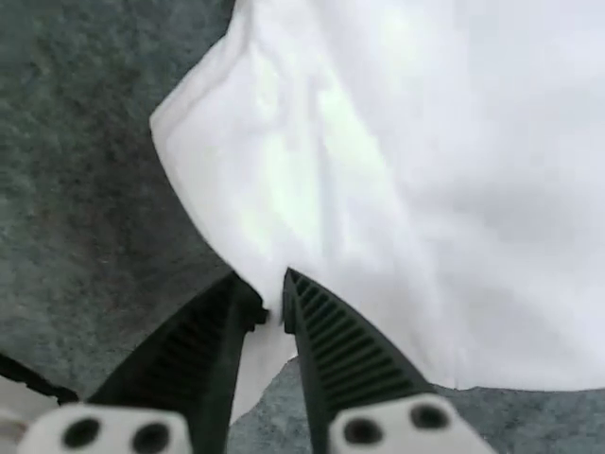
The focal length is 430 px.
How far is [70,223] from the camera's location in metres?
0.156

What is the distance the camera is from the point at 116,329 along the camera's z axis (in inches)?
7.20

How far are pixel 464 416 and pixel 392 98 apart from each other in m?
0.147

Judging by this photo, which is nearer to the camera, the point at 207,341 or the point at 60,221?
the point at 207,341

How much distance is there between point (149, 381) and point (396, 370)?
5.0 centimetres

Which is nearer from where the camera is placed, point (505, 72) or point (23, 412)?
point (505, 72)

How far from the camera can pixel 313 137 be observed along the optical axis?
0.123 m

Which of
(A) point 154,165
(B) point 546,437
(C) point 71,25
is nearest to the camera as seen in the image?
(C) point 71,25

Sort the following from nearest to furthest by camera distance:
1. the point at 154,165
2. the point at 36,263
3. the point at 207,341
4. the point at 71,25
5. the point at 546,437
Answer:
1. the point at 207,341
2. the point at 71,25
3. the point at 154,165
4. the point at 36,263
5. the point at 546,437

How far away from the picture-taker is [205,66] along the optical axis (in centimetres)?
11.8

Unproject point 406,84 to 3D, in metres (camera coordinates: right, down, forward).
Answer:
(0.029, -0.037, 0.115)

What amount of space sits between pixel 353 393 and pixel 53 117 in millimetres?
120

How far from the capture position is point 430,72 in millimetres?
114

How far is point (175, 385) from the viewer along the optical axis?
8.5 centimetres

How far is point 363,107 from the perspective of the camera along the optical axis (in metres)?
0.119

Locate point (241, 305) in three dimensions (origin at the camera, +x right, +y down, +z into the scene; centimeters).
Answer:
(-1.5, 2.2, 11.3)

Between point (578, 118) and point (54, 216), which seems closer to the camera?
point (578, 118)

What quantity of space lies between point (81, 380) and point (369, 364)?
168 mm

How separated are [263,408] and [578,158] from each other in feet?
0.534

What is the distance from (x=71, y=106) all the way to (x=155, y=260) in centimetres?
6.0

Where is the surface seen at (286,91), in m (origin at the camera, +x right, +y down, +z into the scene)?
(-0.003, -0.036, 0.118)

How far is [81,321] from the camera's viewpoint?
183mm

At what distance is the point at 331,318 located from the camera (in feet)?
0.352
